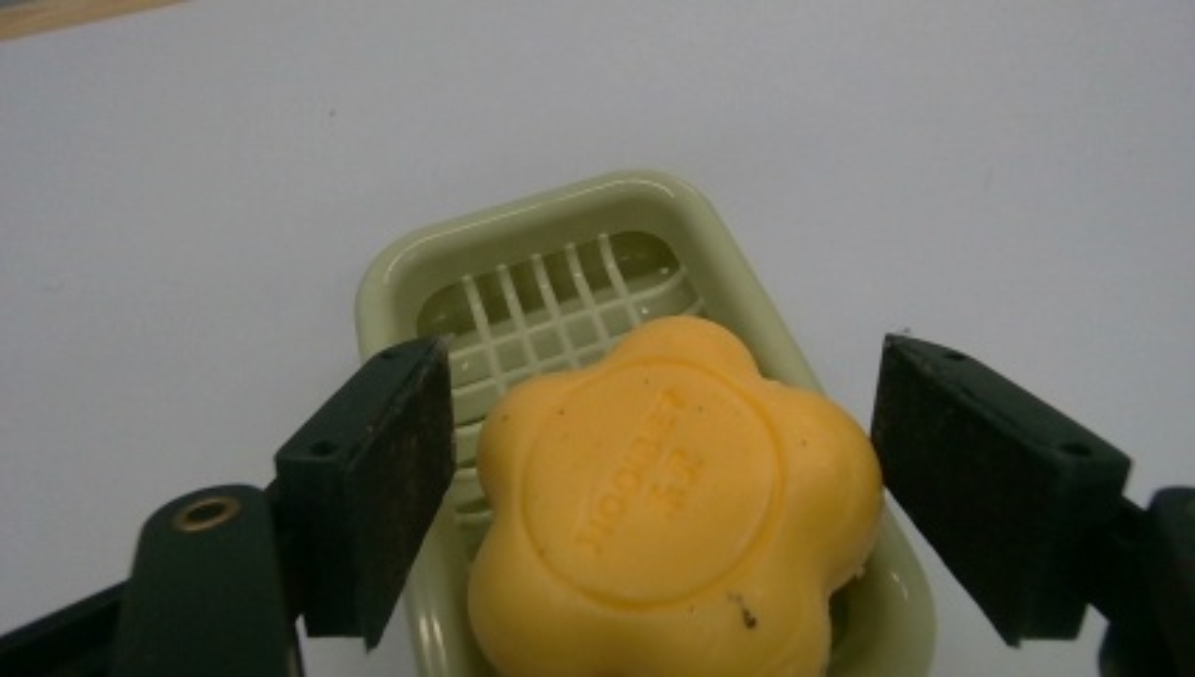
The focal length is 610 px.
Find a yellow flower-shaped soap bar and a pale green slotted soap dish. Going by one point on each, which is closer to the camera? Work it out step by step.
Yellow flower-shaped soap bar: at (683, 486), depth ~ 7.1 cm
Pale green slotted soap dish: at (536, 275), depth ~ 15.1 cm
Comparison: 7.1 < 15.1
Closer to the camera: yellow flower-shaped soap bar
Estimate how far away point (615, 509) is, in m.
0.070
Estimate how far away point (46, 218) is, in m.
0.191
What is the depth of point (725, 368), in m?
0.080
